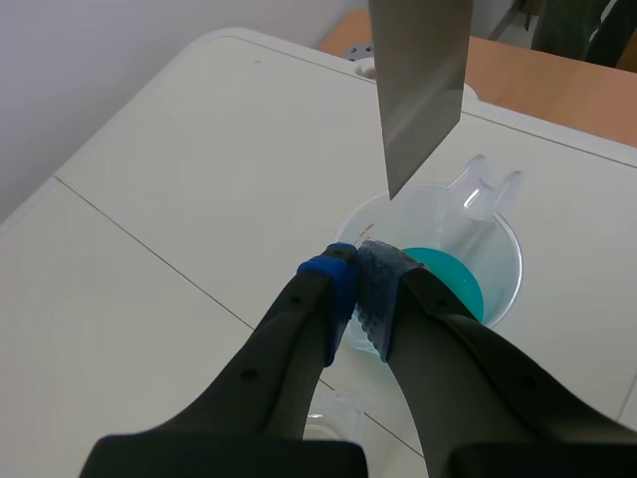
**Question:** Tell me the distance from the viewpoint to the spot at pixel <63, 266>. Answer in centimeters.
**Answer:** Looks like 36.8 centimeters.

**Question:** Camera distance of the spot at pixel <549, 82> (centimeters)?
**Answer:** The spot at pixel <549, 82> sits about 62.1 centimeters away.

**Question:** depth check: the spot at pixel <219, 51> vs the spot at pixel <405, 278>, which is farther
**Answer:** That's the spot at pixel <219, 51>.

